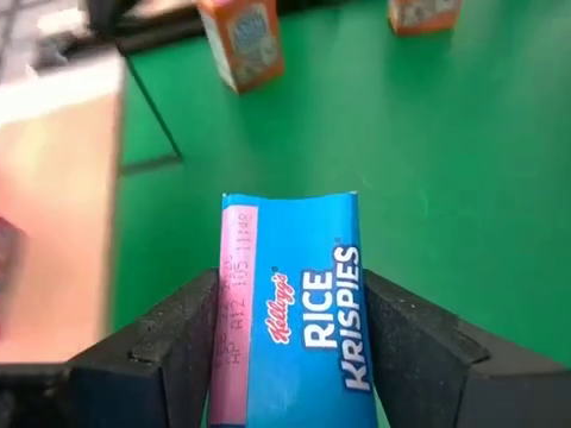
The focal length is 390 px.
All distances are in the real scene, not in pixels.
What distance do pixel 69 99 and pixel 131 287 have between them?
18.3 centimetres

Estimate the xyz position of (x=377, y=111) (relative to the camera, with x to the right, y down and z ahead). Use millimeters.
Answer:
(103, -116, 447)

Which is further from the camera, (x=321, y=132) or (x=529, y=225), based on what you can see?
(x=321, y=132)

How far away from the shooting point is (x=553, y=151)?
393 mm

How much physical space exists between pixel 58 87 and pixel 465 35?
18.23 inches

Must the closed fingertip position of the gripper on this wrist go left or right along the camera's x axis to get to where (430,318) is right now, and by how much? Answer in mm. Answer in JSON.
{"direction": "right", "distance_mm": 27}

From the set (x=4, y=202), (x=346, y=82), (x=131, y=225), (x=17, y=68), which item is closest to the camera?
(x=4, y=202)

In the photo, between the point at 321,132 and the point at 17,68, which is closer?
the point at 321,132

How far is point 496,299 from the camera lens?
12.91 inches

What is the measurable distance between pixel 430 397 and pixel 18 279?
240 mm

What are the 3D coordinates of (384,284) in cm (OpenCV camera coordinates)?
(2.4, 1.7, 9.6)

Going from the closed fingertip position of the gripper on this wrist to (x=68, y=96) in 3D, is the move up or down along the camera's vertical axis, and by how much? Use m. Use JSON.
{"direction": "up", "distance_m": 0.116}

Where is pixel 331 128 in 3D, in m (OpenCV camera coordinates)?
(0.050, -0.096, 0.442)

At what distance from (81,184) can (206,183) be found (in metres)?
0.180

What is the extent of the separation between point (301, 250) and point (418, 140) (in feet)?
1.178

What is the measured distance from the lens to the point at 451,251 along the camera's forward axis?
0.353m

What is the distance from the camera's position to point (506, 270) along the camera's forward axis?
339 millimetres

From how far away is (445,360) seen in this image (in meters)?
0.066

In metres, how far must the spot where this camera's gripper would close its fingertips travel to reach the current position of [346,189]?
0.299

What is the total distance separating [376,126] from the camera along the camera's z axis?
0.436 m

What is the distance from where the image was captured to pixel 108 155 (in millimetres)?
262

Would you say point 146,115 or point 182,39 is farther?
point 182,39

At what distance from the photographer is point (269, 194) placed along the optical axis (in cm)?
40.7

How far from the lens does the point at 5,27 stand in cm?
227.3

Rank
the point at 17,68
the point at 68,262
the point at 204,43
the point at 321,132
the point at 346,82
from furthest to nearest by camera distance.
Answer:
the point at 17,68 > the point at 204,43 > the point at 346,82 > the point at 321,132 > the point at 68,262

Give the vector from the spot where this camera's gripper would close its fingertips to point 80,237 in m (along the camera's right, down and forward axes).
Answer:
(-0.129, -0.006, 0.120)

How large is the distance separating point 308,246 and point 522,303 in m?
0.299
